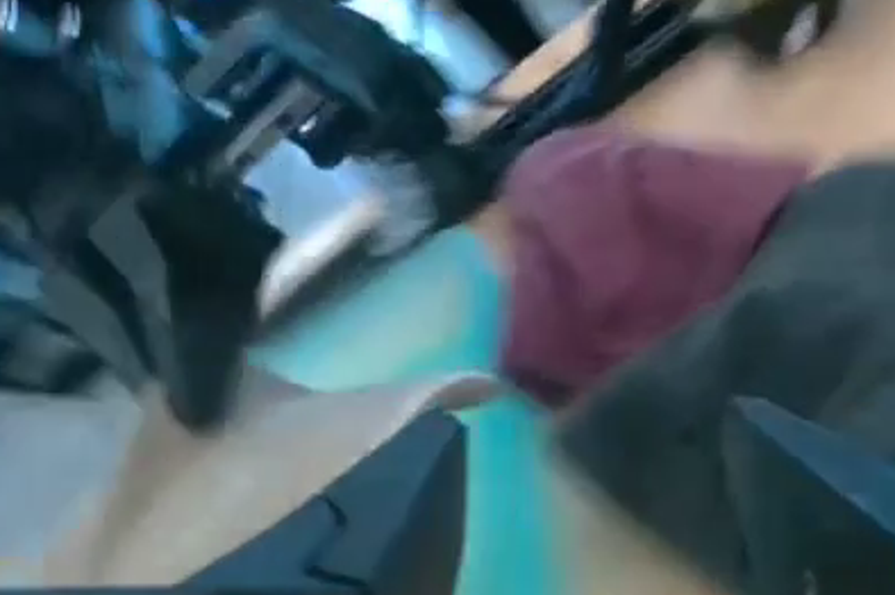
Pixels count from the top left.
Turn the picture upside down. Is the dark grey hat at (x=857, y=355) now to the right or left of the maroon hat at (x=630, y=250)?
Left.
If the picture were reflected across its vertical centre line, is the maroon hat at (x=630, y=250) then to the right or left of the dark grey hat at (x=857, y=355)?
Right.
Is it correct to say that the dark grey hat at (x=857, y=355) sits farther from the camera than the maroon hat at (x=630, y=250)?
No.
